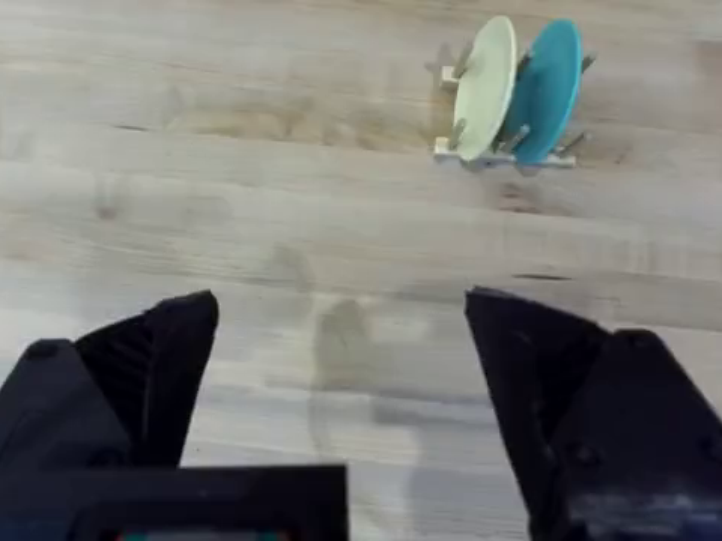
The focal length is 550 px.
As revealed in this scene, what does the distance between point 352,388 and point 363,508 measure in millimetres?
105

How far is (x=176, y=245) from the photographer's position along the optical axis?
1.649 ft

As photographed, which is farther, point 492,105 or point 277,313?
point 277,313

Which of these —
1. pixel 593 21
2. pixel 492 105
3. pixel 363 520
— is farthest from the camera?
pixel 593 21

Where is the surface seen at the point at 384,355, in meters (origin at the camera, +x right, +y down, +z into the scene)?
(0.021, 0.077, 0.500)

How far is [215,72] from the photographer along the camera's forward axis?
51.7 cm

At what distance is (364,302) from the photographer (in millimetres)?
503

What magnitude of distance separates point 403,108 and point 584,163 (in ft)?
0.574

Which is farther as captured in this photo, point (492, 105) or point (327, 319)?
point (327, 319)

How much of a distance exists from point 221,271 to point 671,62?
466 millimetres

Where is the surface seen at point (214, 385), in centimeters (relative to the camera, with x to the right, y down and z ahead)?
(-13.3, 10.4, 49.4)

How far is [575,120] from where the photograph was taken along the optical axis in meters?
0.522

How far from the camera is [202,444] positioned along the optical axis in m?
0.490

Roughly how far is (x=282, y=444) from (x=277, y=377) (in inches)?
2.30

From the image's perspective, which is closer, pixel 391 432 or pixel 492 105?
pixel 492 105

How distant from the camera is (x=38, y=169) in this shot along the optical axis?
505 millimetres

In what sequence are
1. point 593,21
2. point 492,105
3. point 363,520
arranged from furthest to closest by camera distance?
1. point 593,21
2. point 363,520
3. point 492,105

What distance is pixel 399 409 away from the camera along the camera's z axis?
49.6 centimetres

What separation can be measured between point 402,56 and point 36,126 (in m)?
0.354

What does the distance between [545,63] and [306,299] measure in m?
0.285

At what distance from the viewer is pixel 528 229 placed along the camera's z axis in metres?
0.512

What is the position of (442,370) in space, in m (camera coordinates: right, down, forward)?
(0.073, 0.090, 0.500)

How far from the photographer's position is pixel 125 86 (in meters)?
0.514
